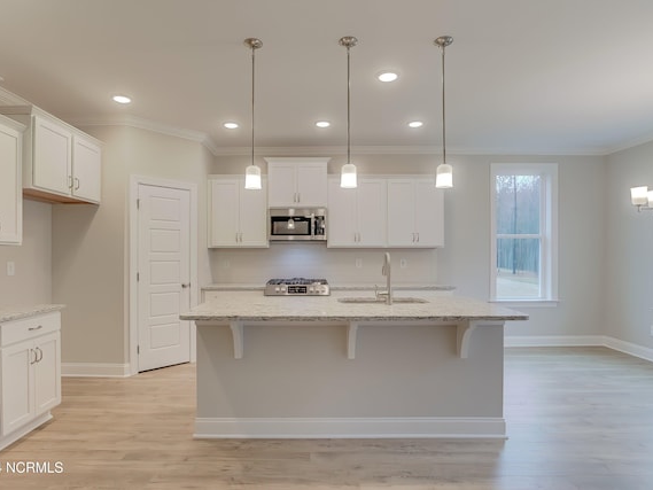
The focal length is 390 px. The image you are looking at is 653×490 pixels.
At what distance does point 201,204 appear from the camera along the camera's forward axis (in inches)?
185

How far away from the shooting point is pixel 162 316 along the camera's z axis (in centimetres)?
427

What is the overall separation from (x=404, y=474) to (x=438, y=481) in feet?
0.63

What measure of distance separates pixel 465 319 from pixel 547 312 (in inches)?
143

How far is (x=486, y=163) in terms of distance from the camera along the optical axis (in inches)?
204

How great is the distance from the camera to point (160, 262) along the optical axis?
4257 mm

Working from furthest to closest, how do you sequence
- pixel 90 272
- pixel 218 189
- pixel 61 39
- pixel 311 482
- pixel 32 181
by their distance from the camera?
pixel 218 189
pixel 90 272
pixel 32 181
pixel 61 39
pixel 311 482

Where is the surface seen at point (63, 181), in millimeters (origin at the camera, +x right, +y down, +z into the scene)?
(-2325, -558, 3414)

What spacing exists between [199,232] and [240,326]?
7.70 ft

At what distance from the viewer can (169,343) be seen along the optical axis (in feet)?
14.2

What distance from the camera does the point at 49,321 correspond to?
289cm

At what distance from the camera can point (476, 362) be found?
2697mm

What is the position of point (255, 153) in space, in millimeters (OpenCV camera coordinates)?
(-954, -1232, 5174)

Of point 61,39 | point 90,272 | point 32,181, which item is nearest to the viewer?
point 61,39

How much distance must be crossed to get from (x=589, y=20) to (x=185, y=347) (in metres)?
4.64

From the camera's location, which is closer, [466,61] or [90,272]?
[466,61]

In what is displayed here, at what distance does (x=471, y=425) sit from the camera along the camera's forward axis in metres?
2.68

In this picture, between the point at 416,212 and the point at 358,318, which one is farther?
the point at 416,212

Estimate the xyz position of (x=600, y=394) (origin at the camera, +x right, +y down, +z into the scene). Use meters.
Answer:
(2.47, 1.35, 3.47)

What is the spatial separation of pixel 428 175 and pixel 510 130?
41.1 inches

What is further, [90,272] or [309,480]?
[90,272]

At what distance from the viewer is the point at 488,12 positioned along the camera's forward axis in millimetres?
2252

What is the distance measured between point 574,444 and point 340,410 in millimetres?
1582
